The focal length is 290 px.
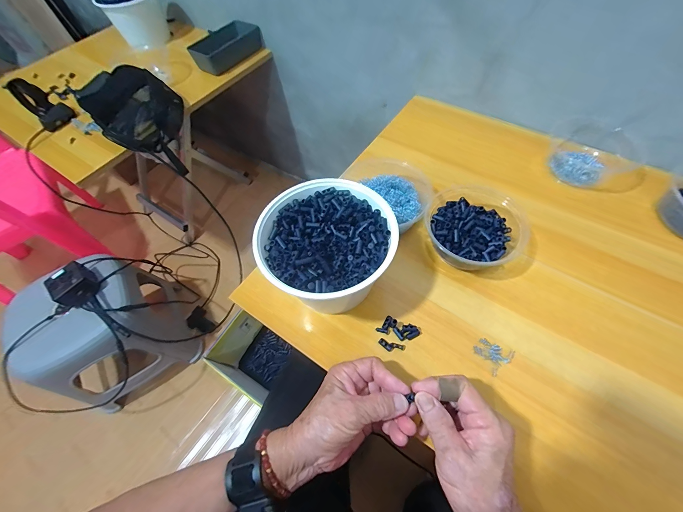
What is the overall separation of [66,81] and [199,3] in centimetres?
43.9

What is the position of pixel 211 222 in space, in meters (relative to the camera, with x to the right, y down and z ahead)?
(-0.518, -0.136, 1.172)

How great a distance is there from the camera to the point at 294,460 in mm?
277

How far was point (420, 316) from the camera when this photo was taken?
0.40m

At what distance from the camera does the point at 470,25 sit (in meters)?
0.52

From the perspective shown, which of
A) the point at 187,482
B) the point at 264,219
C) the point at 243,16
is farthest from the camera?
the point at 243,16

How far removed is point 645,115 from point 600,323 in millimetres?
352

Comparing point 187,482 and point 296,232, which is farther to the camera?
point 296,232

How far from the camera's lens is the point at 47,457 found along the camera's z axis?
2.739 ft

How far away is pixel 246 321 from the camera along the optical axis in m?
0.82

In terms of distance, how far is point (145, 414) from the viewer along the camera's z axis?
2.747ft

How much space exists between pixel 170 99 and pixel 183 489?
76.0 cm

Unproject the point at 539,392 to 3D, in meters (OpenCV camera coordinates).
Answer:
(0.234, 0.162, 0.348)

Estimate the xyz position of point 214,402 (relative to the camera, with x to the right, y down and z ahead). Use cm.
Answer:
(-36.1, 41.7, 83.5)

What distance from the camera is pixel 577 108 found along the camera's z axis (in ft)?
1.69

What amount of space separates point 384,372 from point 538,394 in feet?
0.63

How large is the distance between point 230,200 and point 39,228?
1.952 feet

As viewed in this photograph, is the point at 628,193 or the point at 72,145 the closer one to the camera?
the point at 628,193

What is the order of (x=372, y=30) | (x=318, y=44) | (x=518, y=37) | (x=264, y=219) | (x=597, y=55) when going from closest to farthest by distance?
(x=264, y=219) → (x=597, y=55) → (x=518, y=37) → (x=372, y=30) → (x=318, y=44)

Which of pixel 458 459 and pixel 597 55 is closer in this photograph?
pixel 458 459

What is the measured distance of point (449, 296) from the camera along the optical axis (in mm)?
409

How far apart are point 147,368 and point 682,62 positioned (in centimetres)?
121.1

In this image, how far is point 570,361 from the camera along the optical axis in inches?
14.14
